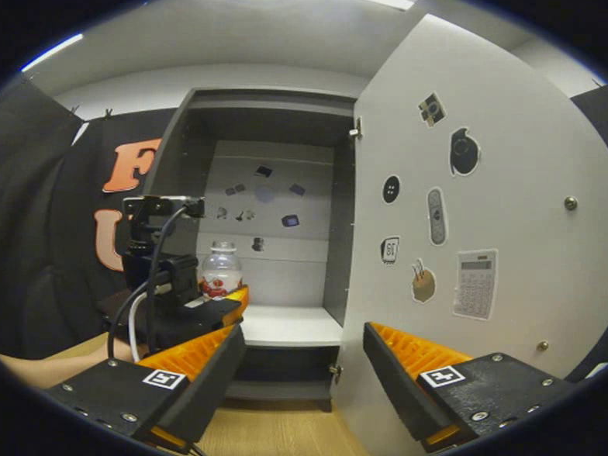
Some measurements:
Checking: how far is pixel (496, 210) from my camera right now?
Looking through the camera, pixel (496, 210) is about 12.0 cm away.

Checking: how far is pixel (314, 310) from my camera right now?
Looking through the camera, pixel (314, 310) is about 63.6 cm away.

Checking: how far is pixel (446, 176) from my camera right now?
Looking through the camera, pixel (446, 176) is about 17.5 cm away.

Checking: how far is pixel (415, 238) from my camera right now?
Looking through the camera, pixel (415, 238) is about 21.9 cm away.

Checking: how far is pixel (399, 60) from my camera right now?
Looking through the camera, pixel (399, 60) is about 24.0 cm away.

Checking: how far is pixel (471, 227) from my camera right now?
Looking through the camera, pixel (471, 227) is about 14.4 cm away.

